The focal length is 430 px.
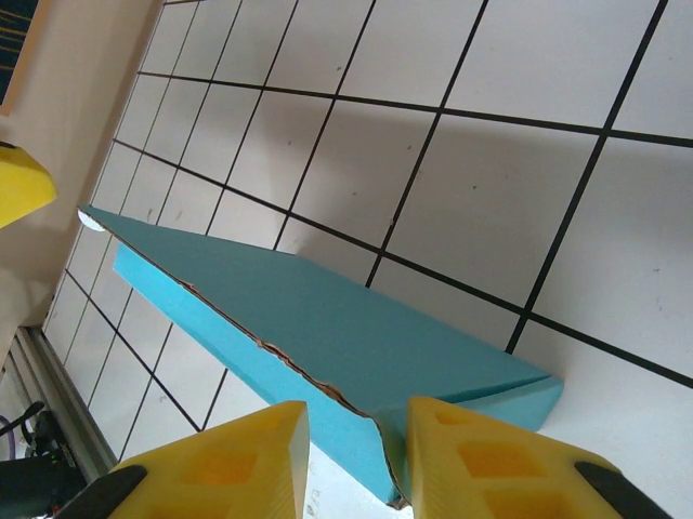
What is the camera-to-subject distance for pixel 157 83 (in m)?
0.55

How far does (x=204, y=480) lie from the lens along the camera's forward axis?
2.62 inches

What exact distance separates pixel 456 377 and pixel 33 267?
0.75 meters

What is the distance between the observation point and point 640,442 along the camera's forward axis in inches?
7.17

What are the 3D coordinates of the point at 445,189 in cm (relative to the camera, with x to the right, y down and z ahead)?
(6.1, -4.6, 26.4)

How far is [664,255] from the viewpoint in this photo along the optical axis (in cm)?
19.0

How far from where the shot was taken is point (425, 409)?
82mm

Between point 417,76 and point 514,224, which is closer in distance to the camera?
point 514,224

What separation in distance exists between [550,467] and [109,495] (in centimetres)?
6.2

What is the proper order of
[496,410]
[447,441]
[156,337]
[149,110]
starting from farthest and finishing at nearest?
[149,110] → [156,337] → [496,410] → [447,441]

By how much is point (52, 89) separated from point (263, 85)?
1.352ft

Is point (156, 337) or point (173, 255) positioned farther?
point (156, 337)

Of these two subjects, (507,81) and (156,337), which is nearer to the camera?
(507,81)

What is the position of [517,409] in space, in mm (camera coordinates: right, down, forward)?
(63, 54, 158)

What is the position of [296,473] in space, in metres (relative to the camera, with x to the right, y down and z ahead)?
(-0.009, 0.038, 0.077)

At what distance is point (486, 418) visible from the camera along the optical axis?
3.07 inches

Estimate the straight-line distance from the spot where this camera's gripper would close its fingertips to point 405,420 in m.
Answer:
0.01

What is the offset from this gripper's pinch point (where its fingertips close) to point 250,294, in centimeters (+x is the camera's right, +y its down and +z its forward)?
(-3.7, -2.3, 6.5)

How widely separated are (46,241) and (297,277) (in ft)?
2.07

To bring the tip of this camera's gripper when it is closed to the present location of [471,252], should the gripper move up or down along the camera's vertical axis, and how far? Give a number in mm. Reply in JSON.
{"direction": "up", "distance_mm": 41}

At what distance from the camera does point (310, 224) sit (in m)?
0.33

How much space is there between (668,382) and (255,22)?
1.497 ft

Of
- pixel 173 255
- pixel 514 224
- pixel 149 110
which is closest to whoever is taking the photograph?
pixel 173 255

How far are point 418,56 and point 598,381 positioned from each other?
0.23m

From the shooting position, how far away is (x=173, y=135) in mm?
494

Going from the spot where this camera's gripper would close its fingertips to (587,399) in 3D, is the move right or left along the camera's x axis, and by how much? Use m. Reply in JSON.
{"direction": "right", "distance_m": 0.110}

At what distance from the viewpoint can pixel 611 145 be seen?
212 mm
